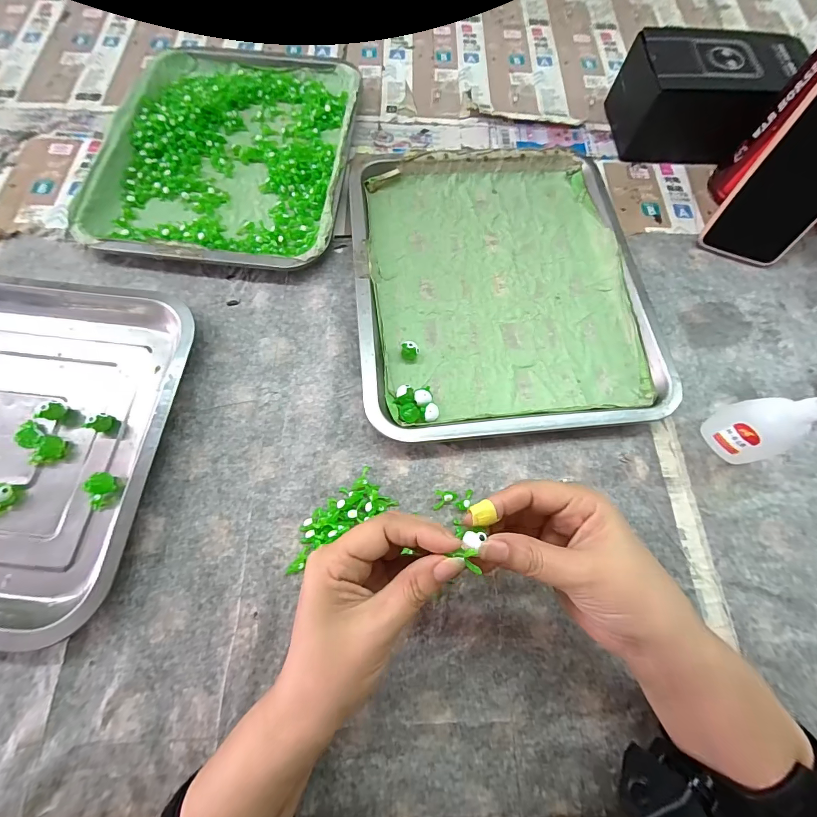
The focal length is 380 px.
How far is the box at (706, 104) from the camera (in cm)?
41.3
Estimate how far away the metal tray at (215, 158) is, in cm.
40.4
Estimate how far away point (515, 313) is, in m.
0.342
